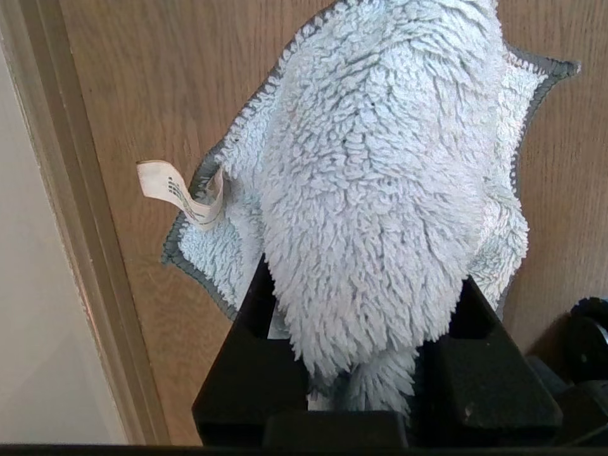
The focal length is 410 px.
Query: Give the depth of the spot at pixel (63, 285) relative to the camera. (in inches)
Result: 17.2 inches
Query: What's the distance from my viewpoint to the spot at pixel (585, 348) (inches)?
Result: 18.7 inches
Query: Taking depth into account, what's the distance between the spot at pixel (579, 156) and the spot at pixel (258, 44) (inches)?
Result: 14.6 inches
Query: Quick one: the spot at pixel (258, 44) or the spot at pixel (164, 221), which is farther out from the camera?
Result: the spot at pixel (164, 221)
Query: Give the depth of the spot at pixel (46, 430) relative to the camera. (in inches)
Result: 16.2 inches
Query: Could you tell me how far apart the spot at pixel (46, 430) and the spot at pixel (47, 204) really are (inches)?
Result: 8.8 inches
Query: Measure the straight-line distance from the spot at pixel (63, 285) to the spot at pixel (164, 221). (in inches)
Result: 4.9 inches
